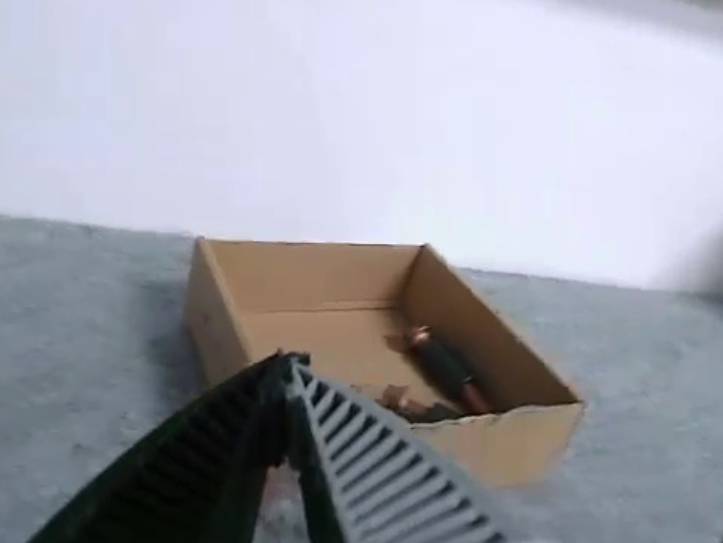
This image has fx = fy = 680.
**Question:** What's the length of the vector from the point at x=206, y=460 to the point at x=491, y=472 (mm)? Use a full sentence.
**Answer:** In the real scene, the point at x=206, y=460 and the point at x=491, y=472 are separated by 240 millimetres, point to point.

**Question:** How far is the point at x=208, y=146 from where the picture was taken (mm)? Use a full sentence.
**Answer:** The point at x=208, y=146 lies at roughly 448 millimetres from the camera.

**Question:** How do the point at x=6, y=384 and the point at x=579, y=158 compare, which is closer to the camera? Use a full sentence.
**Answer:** Between the point at x=6, y=384 and the point at x=579, y=158, the one that comes first in depth is the point at x=6, y=384.

